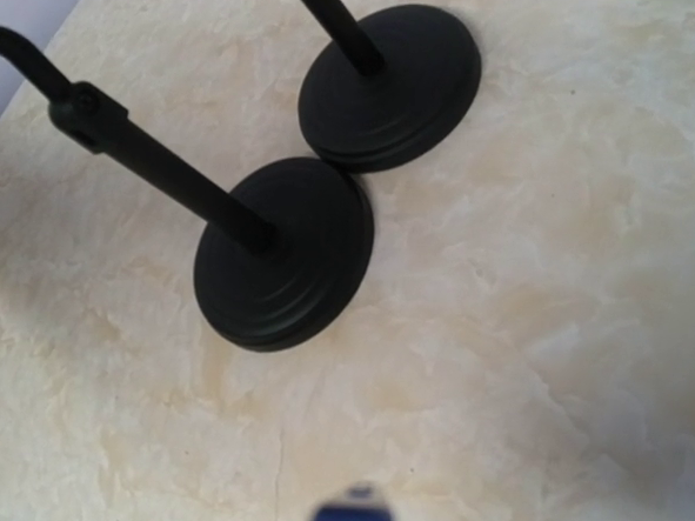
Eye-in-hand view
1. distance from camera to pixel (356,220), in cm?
30.1 cm
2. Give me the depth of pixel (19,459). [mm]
386 mm
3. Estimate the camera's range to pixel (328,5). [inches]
11.3 in
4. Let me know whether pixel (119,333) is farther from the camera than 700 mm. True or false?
false
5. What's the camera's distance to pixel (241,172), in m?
0.382 m
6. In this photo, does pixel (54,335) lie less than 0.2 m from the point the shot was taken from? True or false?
false
